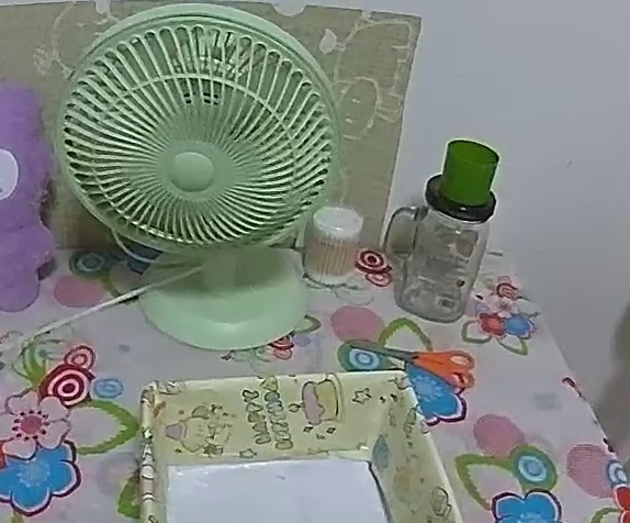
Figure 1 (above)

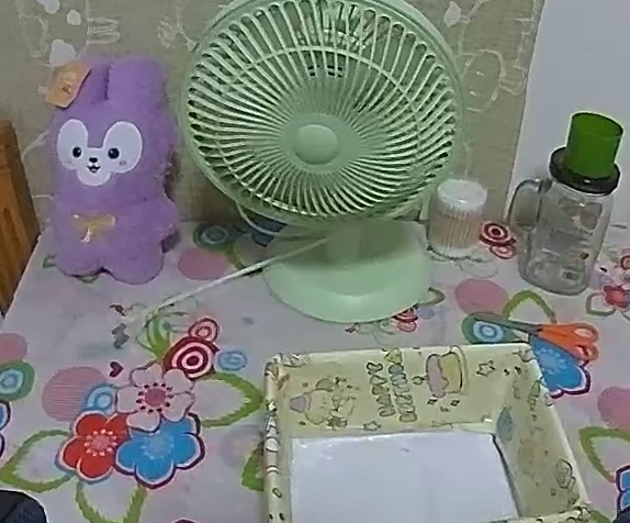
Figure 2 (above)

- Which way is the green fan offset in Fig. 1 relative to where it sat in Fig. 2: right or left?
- Left
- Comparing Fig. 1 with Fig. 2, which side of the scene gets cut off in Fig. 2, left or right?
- Right
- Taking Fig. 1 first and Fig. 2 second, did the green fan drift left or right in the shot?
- Right
